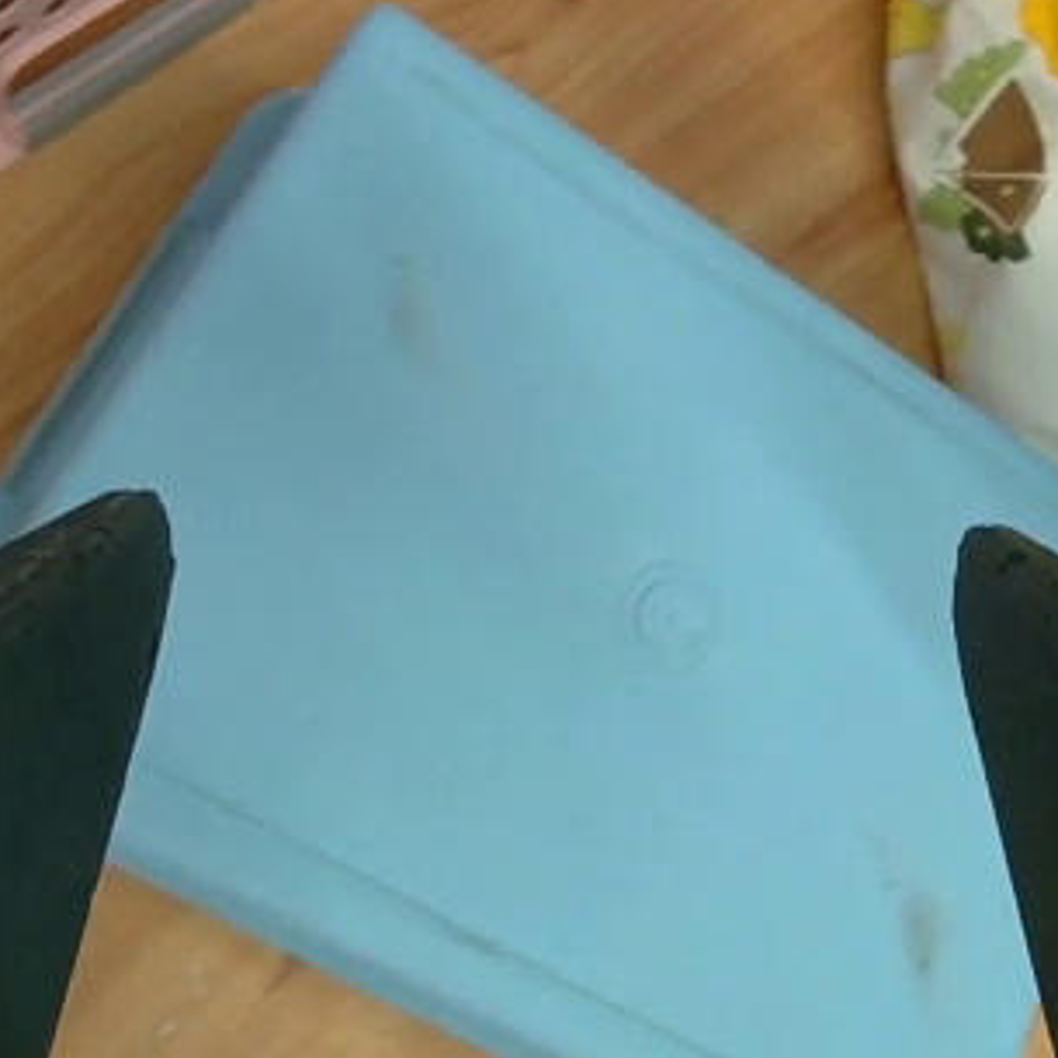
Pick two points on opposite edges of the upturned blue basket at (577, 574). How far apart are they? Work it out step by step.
True span ≈ 19.5 cm
Opposite edges: (377, 993), (839, 313)
Span in the image = √((839 - 377)² + (993 - 313)²) = 822 px
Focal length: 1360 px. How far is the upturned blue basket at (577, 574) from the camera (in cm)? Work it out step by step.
Distance = focal length · true span / span in the image = 1360 · 19.5 / 822 = 32.3 cm
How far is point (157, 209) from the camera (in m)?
0.374
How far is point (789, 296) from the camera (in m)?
0.349
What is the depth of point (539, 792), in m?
0.296
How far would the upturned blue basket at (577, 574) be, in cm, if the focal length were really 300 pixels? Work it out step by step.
Distance = focal length · true span / span in the image = 300 · 19.5 / 822 = 7.1 cm
